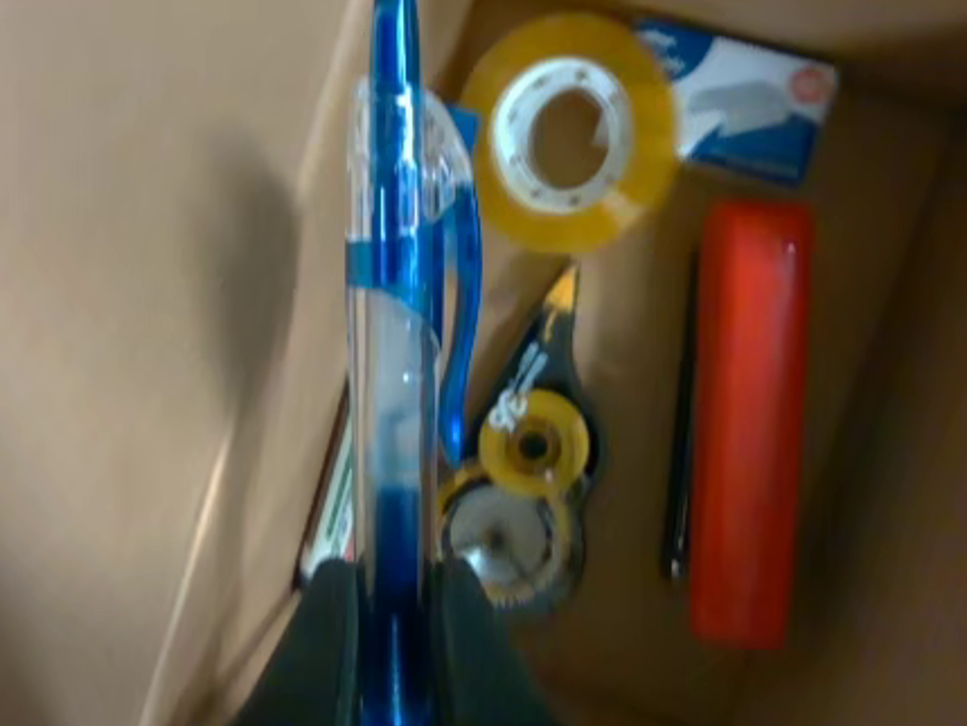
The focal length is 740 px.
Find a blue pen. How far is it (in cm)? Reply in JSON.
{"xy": [413, 197], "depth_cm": 8.5}
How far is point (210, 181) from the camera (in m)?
0.119
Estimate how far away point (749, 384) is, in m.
0.165
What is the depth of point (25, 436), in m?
0.131
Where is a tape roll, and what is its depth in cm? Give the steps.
Pixel: (573, 55)
Endpoints: (553, 16), (592, 250)
Span in the image = √((592 − 553)² + (250 − 16)²) = 237 px
Real span ≈ 5.7 cm
Distance = focal length × real span / span in the image = 740 × 5.7 / 237 = 17.8 cm
